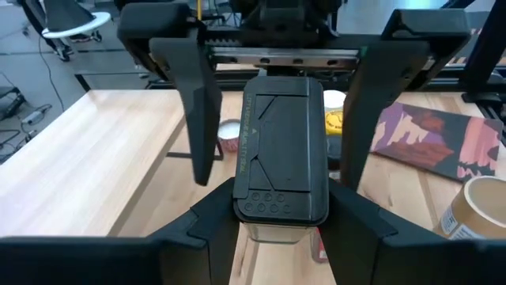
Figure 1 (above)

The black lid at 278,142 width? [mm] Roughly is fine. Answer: Around 31 mm
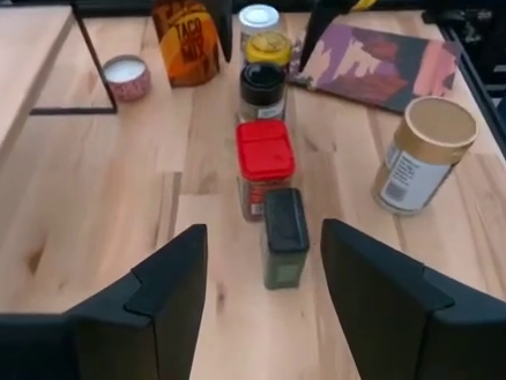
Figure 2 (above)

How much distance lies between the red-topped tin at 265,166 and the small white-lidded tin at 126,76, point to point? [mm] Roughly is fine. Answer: Around 252 mm
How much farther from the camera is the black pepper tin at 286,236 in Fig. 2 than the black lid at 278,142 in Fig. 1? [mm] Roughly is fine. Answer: 195 mm
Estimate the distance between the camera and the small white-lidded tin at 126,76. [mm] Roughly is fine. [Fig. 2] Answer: Around 475 mm
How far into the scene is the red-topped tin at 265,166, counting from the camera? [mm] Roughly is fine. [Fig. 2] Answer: Around 323 mm
